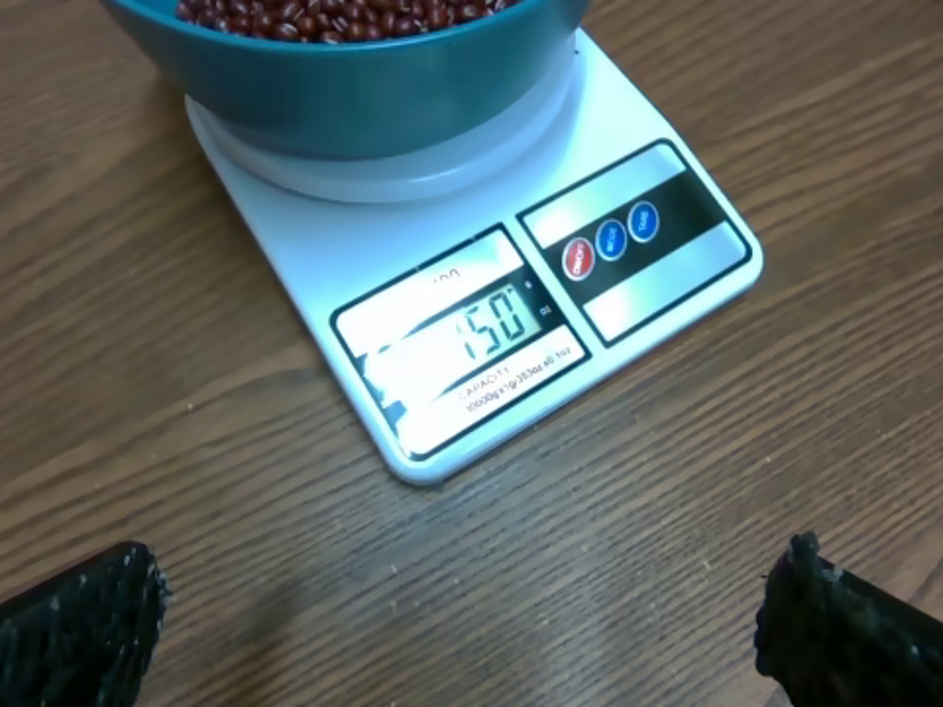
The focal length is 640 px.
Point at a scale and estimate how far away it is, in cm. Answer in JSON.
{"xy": [492, 295], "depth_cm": 21.2}
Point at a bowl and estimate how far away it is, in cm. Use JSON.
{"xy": [352, 89], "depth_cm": 15.4}
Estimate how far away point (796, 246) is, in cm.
24.5
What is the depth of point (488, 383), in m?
0.20
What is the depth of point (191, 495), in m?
0.20
